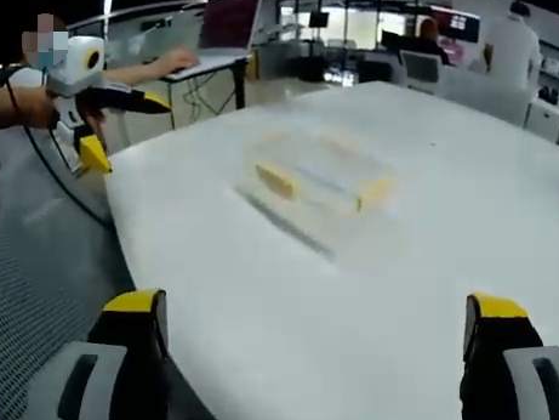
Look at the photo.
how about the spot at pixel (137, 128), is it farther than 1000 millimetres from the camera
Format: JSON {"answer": true}
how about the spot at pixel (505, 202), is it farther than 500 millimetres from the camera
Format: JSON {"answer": false}
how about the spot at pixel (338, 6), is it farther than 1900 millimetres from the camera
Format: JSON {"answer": true}
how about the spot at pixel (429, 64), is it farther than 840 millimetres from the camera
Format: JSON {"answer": true}
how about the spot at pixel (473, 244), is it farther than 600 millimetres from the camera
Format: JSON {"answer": false}
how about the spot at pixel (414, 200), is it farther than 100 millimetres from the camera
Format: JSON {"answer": true}
